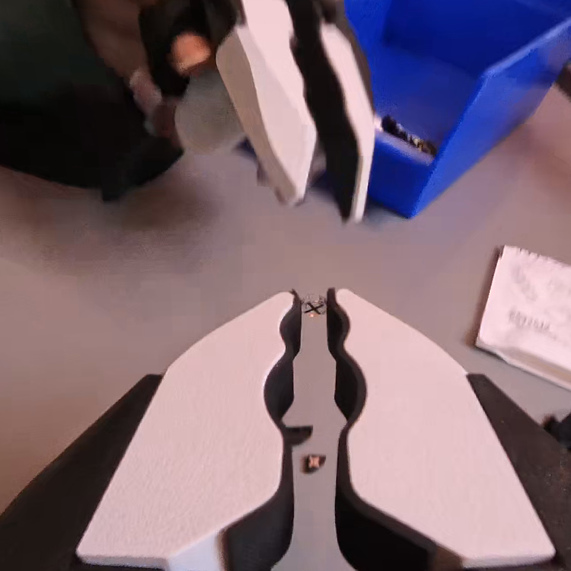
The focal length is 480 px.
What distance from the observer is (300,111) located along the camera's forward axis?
0.537 ft

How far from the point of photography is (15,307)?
241mm

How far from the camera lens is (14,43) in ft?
0.959

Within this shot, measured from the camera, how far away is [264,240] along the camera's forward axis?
295mm

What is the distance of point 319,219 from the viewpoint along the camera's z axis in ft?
1.039

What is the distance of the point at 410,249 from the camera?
305 millimetres

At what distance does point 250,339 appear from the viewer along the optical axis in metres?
0.106

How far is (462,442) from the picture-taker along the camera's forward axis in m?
0.076

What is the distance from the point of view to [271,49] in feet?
0.547
